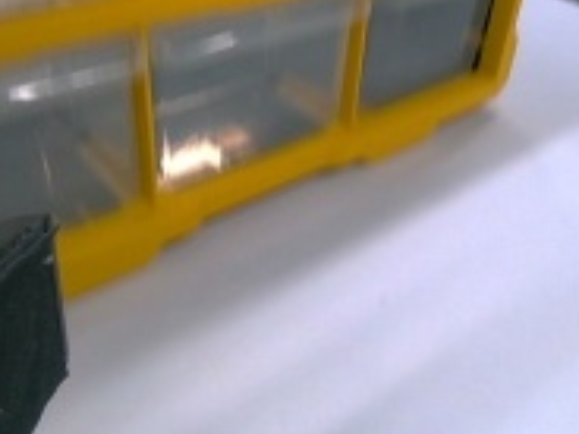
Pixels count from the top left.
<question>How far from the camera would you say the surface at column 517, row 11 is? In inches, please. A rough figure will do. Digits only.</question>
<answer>16</answer>
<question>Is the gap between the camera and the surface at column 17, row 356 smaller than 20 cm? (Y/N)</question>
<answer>Y</answer>
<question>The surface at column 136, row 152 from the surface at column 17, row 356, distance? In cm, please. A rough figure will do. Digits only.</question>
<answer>21</answer>
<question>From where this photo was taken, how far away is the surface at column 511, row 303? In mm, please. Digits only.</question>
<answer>305</answer>
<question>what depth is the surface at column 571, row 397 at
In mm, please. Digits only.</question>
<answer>264</answer>
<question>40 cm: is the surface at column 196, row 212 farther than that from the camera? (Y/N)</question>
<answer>N</answer>
